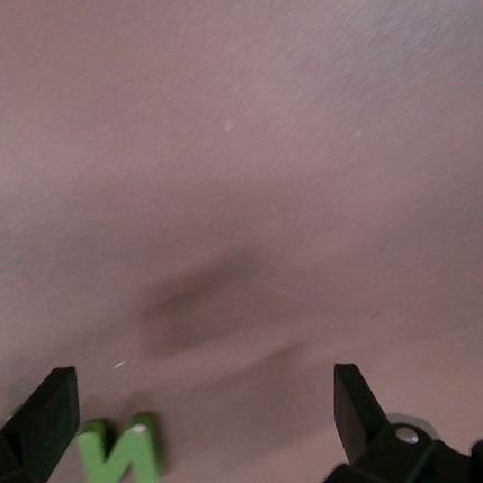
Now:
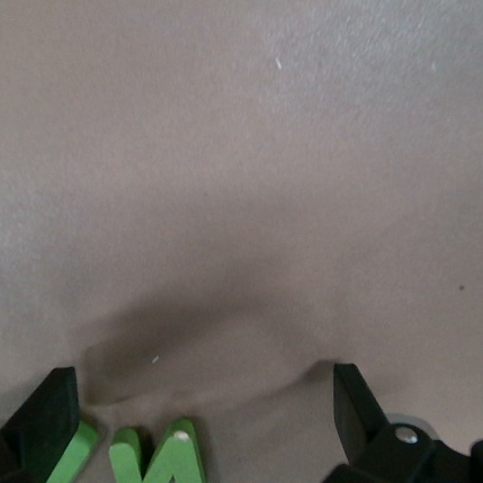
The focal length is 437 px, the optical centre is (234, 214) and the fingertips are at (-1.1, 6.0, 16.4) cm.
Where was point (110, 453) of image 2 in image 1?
[79, 441]
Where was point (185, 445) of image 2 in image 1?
[144, 436]
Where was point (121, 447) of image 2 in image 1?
[88, 436]
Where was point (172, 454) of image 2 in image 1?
[132, 443]
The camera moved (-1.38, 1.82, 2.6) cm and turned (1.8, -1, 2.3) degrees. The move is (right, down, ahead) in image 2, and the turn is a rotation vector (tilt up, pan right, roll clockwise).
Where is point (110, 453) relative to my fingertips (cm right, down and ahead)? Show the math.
In image 1: (79, 441)
Lens distortion: small, but the parallax is too slight for a reliable depth
Depth by eye ~ 14.9 cm
Right of the camera = (x - centre x) * depth / focal length = (110 - 234) * 14.9 / 437 = -4.2 cm
Down from the camera = (y - centre y) * depth / focal length = (453 - 214) * 14.9 / 437 = 8.1 cm
Offset = (right, down, depth) - fingertips = (-4.2, 8.1, 14.9) - (-1.1, 6.0, 16.4) = (-3.1, 2.1, -1.5) cm
Between the fingers? no
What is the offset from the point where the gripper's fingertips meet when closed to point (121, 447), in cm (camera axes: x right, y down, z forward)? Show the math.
In image 1: (88, 436)
Lens distortion: small
Without the rotation = (88, 436) rotated by (-1.8, 1, -2.3) degrees = (103, 458)
Disparity in x = 103 - 121 = -18 px
Pixels from centre = 103 - 234 = -131 px
Depth = (focal length * move right - pixels from centre * move ahead) / disparity = (437 * (-1.38) - (-131) * 2.6) / (-18) = (-603.06 - (-340.6)) / (-18) = -262.46 / (-18) = 14.6 cm
Right of the camera = (x - centre x) * depth / focal length = (121 - 234) * 14.6 / 437 = -3.8 cm
Down from the camera = (y - centre y) * depth / focal length = (447 - 214) * 14.6 / 437 = 7.8 cm
Offset = (right, down, depth) - fingertips = (-3.8, 7.8, 14.6) - (-1.1, 6.0, 16.4) = (-2.7, 1.8, -1.8) cm
Between the fingers? maybe
